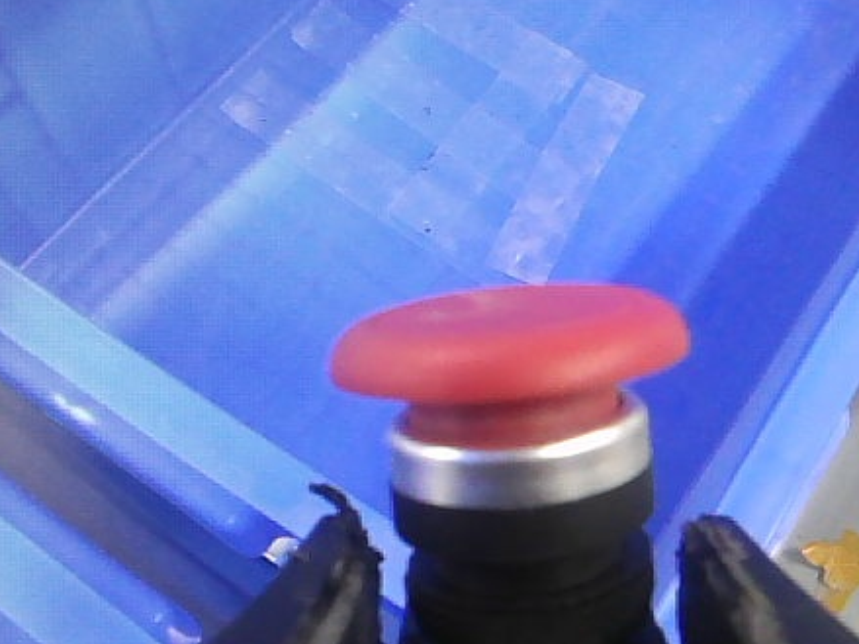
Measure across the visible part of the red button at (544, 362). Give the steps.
Physical size ≈ 3.4 cm
Endpoints: (336, 382), (685, 350)
Size in the image = √((685 - 336)² + (382 - 350)²) = 350 px
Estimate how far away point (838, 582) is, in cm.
118.9
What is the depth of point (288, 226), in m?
0.440
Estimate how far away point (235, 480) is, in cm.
22.5
